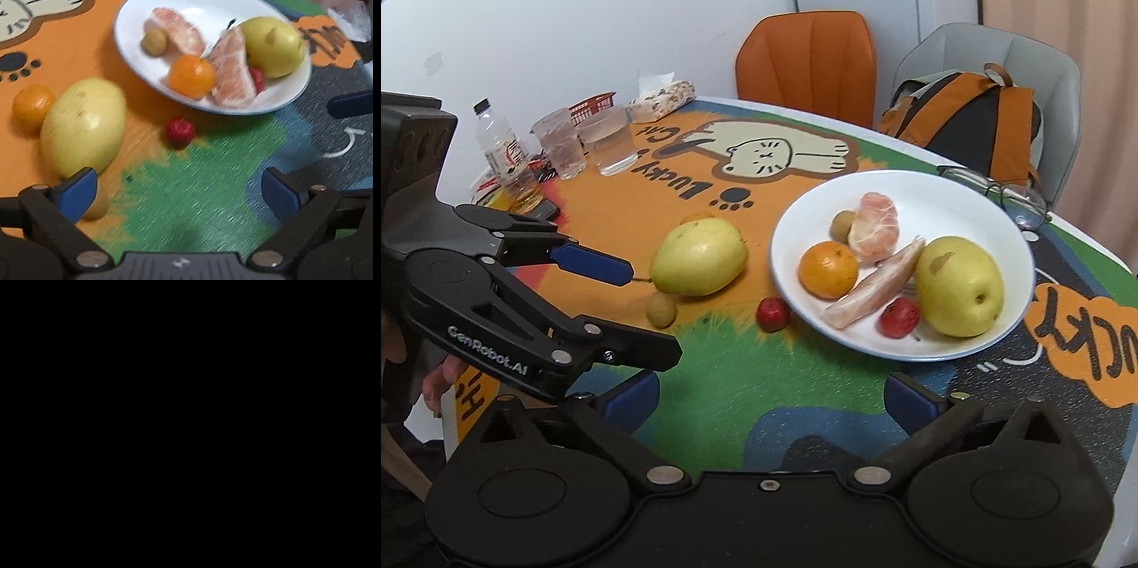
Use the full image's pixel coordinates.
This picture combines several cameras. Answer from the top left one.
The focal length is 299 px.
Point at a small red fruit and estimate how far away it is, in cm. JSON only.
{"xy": [180, 132], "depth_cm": 23.7}
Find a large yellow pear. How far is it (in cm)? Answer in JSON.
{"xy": [83, 126], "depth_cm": 18.3}
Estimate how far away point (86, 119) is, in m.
0.185
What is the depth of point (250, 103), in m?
0.240
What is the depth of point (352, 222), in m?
0.082
